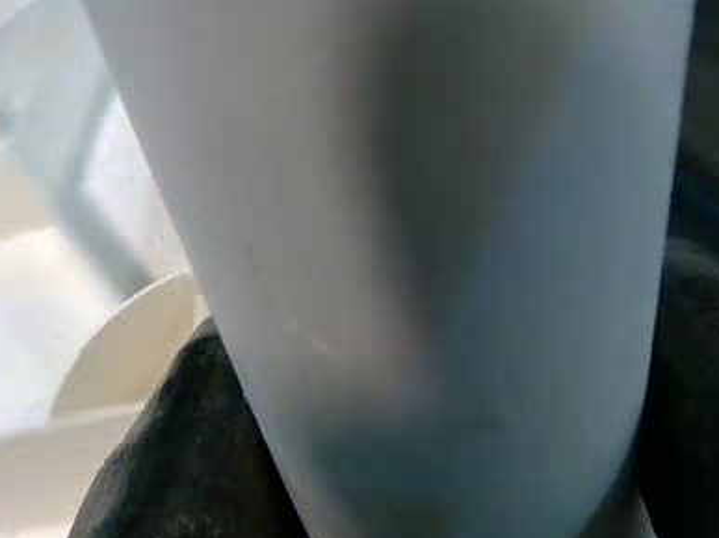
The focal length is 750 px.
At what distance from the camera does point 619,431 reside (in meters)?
0.063

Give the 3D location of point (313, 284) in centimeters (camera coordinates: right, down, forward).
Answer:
(-0.3, 0.1, 5.3)

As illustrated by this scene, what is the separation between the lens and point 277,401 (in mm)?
61

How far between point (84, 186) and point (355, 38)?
0.239m

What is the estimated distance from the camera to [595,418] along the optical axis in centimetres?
6.0

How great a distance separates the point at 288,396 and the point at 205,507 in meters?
0.011

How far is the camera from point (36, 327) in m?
0.220

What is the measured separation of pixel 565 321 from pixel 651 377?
18mm

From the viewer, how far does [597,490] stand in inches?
2.54

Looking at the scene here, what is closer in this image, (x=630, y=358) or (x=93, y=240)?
(x=630, y=358)

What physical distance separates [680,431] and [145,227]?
0.696 ft

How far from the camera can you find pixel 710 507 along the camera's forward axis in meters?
0.061

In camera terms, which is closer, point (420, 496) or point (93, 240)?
point (420, 496)

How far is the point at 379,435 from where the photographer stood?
57 millimetres

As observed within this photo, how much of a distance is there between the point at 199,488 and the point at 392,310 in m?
0.023

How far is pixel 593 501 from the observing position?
6.5cm

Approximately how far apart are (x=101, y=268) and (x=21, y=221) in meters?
0.038

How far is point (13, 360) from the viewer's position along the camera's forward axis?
8.35 inches

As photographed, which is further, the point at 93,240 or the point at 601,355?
the point at 93,240

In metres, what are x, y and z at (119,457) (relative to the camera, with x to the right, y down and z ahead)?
(-0.020, 0.016, 0.066)

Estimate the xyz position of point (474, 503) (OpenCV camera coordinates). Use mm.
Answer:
(9, 18, 60)
